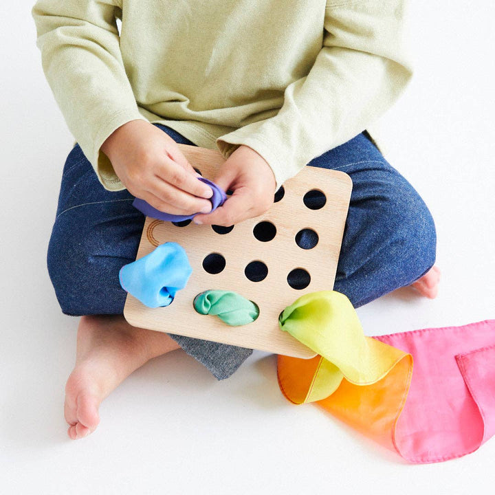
Q: How far off is the wooden weaving board near (245, 254) from whoever took this picture?
A: Relative to the camera, the wooden weaving board near (245, 254) sits at a depth of 86.7 cm.
Q: Depth reading at the spot at (27, 186)?
A: The estimated depth of the spot at (27, 186) from the camera is 109.3 cm.
Q: Is it the case that the blue jeans near (119, 228) is closer to the camera than the spot at (447, 255)? (Y/N)
A: Y
Q: Please report the distance between the lens and the spot at (287, 273).
A: In this image, the depth of the spot at (287, 273) is roughly 86.3 cm.
